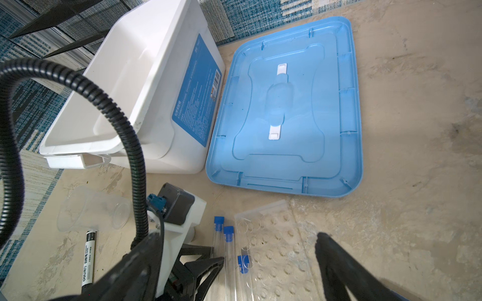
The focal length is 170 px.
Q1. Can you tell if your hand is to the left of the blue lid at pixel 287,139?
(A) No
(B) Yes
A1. (B) Yes

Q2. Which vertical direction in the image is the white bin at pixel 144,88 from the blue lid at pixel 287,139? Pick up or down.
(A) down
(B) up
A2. (B) up

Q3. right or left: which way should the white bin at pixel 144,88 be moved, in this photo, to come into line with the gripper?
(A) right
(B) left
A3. (A) right

